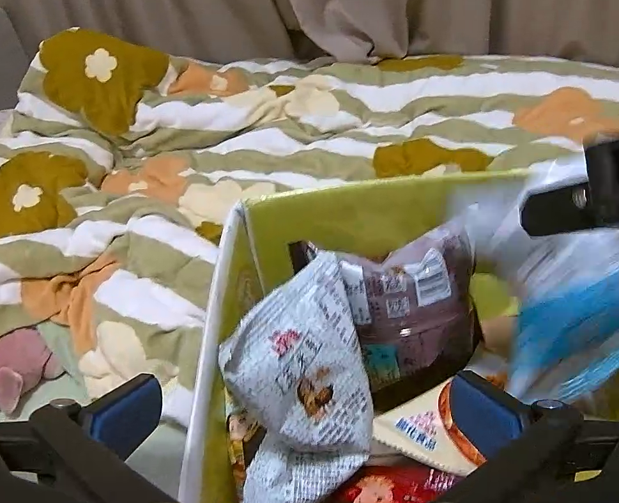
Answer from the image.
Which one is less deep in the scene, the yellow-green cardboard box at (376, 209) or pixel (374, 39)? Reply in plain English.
The yellow-green cardboard box at (376, 209) and pixel (374, 39) differ in depth, and the closer of them is the yellow-green cardboard box at (376, 209).
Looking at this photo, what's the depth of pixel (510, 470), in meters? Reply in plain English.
The scene depth at pixel (510, 470) is 0.070 m.
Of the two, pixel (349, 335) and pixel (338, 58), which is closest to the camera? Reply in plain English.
Out of pixel (349, 335) and pixel (338, 58), closest to the camera is pixel (349, 335).
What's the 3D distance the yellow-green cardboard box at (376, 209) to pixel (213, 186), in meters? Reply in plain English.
The straight-line distance between the yellow-green cardboard box at (376, 209) and pixel (213, 186) is 0.563 m.
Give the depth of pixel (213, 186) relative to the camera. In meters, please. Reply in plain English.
Pixel (213, 186) appears at a camera distance of 0.815 m.
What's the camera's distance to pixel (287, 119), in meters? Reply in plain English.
Pixel (287, 119) is at a depth of 0.950 m.
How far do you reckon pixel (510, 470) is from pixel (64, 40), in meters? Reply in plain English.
The straight-line distance between pixel (510, 470) and pixel (64, 40) is 1.126 m.
